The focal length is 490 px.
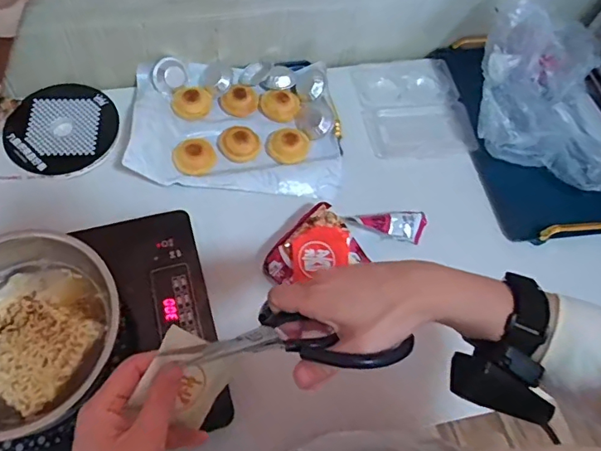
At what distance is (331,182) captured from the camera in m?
0.79

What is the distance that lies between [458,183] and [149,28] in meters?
0.56

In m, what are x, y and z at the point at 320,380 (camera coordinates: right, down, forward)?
(0.012, 0.105, 0.360)

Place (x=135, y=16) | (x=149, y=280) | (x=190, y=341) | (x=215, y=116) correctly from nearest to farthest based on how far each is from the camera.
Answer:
(x=190, y=341) → (x=149, y=280) → (x=135, y=16) → (x=215, y=116)

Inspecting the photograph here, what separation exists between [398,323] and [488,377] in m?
0.07

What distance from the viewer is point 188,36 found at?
0.76 m

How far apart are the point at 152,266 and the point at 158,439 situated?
1.108 feet

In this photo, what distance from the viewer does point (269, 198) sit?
2.494 ft

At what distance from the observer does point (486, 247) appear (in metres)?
0.83

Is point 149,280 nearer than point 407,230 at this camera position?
Yes

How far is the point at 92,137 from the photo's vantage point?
2.448 ft

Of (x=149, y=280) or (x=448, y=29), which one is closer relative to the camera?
(x=149, y=280)

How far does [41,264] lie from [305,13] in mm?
572

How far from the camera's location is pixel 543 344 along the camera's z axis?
378 mm

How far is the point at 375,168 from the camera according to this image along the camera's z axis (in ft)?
2.77

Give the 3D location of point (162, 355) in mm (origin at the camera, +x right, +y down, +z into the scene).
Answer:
(-97, 88, 344)

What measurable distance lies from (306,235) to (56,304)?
12.81 inches

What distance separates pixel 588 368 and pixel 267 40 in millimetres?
671

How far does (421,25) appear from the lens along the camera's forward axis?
2.833 feet

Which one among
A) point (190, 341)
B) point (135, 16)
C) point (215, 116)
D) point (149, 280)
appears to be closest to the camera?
point (190, 341)

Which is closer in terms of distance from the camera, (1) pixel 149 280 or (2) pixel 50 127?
(1) pixel 149 280

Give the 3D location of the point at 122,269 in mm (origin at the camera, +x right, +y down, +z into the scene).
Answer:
(-233, 55, 626)

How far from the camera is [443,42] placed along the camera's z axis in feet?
2.96
